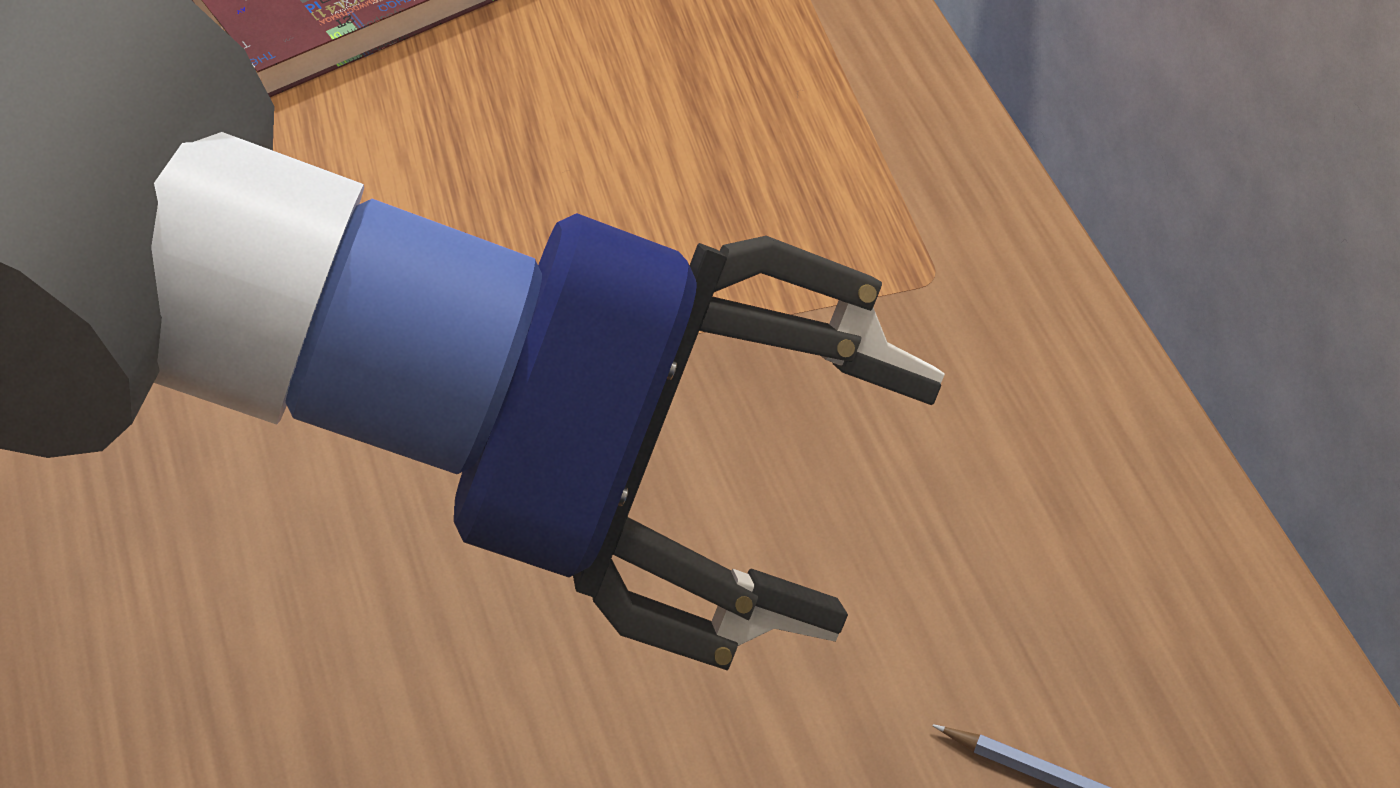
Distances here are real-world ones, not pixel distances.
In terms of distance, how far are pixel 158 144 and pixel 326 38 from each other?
1.277 feet

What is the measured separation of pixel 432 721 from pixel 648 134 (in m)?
0.29

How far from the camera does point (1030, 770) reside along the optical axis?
1.940ft

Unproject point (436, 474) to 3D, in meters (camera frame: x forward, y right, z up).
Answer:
(0.667, -0.099, -0.030)

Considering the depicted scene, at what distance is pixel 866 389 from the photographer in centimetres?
69.4

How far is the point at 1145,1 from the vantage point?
117.8 centimetres

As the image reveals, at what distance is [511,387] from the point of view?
16.96 inches

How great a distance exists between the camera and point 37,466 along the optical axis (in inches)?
26.30

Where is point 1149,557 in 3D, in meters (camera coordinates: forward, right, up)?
(0.648, 0.164, -0.060)

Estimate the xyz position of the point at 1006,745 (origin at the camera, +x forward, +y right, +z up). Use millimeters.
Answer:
(595, 102, -118)

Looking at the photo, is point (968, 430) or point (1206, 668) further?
point (968, 430)

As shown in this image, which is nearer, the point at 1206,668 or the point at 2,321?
the point at 2,321

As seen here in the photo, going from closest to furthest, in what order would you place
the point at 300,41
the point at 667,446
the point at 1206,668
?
the point at 1206,668
the point at 667,446
the point at 300,41

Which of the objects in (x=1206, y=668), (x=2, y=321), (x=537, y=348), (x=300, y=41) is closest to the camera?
(x=2, y=321)

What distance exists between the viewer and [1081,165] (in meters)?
1.33

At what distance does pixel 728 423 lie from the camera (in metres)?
0.68

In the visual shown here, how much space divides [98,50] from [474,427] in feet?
0.40

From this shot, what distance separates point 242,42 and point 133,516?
0.784 feet

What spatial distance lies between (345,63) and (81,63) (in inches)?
15.74

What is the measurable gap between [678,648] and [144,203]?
0.572ft

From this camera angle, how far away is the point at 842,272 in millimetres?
453

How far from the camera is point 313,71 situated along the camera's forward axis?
0.80 meters

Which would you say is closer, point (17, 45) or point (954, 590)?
point (17, 45)
